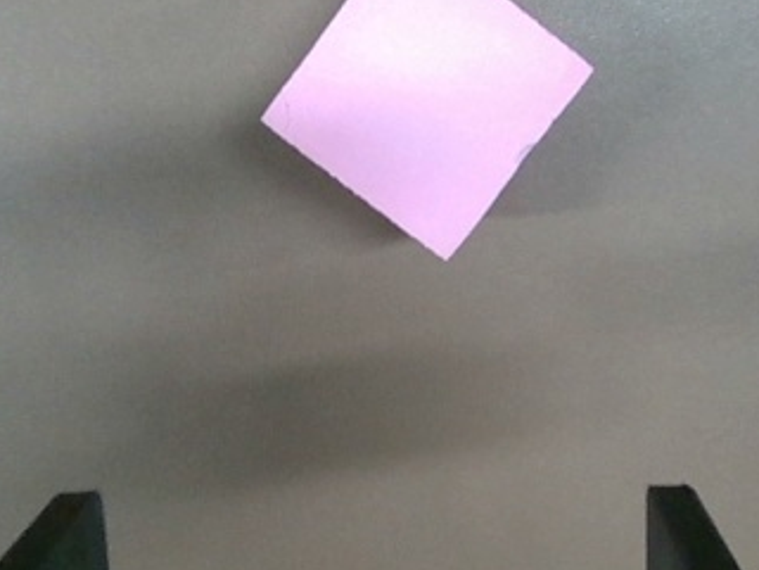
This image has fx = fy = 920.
Is the light pink block still farther away than 0.1 metres along the line the tool tip is pointing?
No
From the gripper's perspective, how far above or below its aim is the light pink block?
0.072 metres up
